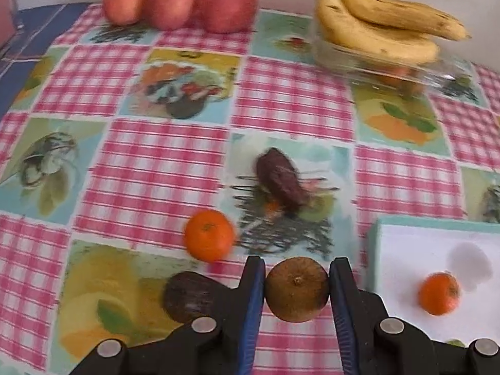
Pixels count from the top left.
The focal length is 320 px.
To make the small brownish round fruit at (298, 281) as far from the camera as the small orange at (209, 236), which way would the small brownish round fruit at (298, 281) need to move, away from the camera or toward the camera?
Away from the camera.
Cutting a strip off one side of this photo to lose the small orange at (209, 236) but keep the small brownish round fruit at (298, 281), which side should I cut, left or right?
Left.
